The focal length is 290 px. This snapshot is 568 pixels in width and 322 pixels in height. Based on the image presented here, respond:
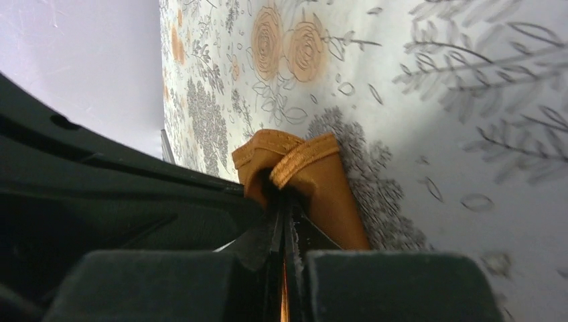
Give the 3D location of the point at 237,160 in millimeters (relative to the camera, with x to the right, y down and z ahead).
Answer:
(-24, -2, 139)

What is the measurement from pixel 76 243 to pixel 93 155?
1.20 inches

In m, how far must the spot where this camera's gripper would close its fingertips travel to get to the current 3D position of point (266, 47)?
0.086

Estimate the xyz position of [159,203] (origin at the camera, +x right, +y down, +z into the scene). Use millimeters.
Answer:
(-45, 14, 101)

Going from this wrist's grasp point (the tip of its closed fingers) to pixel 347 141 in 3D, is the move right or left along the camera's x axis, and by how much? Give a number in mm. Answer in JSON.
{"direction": "right", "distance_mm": 25}

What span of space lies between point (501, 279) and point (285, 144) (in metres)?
0.084

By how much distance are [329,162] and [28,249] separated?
4.20 inches

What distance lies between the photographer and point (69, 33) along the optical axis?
1.507 feet

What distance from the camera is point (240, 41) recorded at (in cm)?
19.3

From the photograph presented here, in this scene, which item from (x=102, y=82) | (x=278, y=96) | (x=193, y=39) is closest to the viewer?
(x=278, y=96)

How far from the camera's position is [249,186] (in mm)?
121

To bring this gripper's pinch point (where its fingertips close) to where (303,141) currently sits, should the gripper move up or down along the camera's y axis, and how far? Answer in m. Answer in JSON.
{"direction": "up", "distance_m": 0.028}

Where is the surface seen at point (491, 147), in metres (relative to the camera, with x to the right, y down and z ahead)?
(0.050, -0.004, 0.070)

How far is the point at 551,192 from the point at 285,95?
11.6cm

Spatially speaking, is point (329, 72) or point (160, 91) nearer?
point (329, 72)

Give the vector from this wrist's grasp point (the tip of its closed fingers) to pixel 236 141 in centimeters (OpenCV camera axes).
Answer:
(-3.9, -3.6, 7.9)

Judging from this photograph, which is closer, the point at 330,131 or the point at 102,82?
the point at 330,131

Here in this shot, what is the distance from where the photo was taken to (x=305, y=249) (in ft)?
0.260

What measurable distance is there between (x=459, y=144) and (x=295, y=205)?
0.066 m

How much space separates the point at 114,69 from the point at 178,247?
0.534 m

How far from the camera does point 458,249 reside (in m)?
0.081

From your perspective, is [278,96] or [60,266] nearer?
[60,266]

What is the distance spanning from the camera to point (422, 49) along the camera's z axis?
82mm

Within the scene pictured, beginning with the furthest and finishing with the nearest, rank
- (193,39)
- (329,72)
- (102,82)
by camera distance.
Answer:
1. (102,82)
2. (193,39)
3. (329,72)

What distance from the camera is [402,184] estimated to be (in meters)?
0.095

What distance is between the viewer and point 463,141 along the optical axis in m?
0.076

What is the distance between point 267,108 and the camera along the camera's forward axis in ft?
0.568
